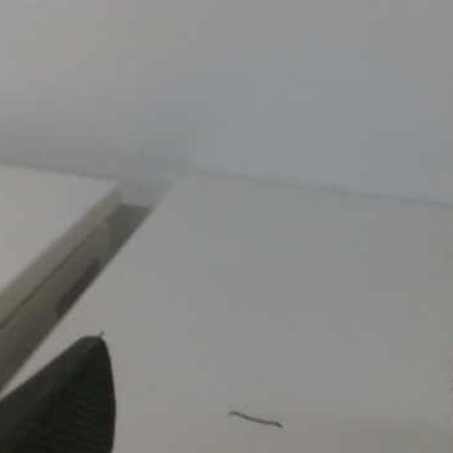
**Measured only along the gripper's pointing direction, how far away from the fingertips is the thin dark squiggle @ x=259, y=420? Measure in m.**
~0.175 meters

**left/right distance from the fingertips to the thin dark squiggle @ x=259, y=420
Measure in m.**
left: 0.010 meters

